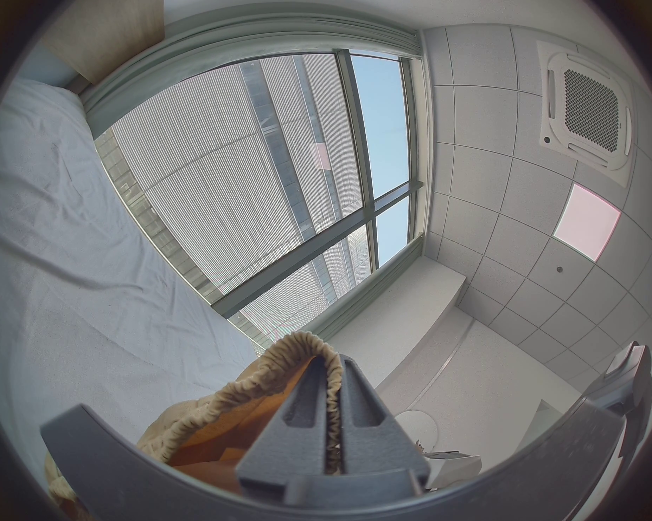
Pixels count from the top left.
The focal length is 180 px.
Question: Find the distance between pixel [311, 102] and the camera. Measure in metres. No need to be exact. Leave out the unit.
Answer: 1.0

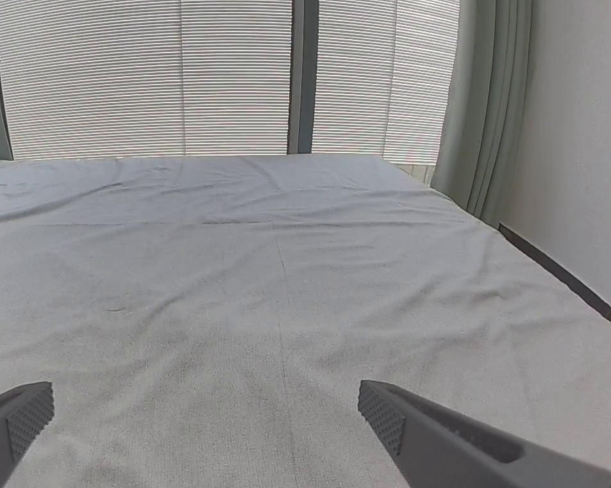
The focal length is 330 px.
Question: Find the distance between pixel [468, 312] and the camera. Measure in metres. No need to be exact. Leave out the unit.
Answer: 0.6

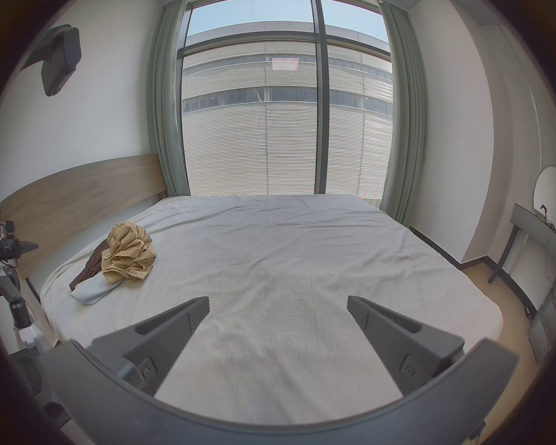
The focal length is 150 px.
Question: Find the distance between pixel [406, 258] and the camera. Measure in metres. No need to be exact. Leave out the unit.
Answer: 0.5

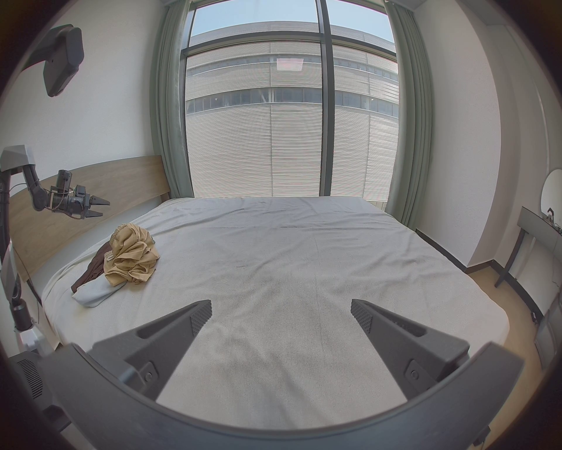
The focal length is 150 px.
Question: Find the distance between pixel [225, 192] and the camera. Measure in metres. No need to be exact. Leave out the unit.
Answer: 1.5

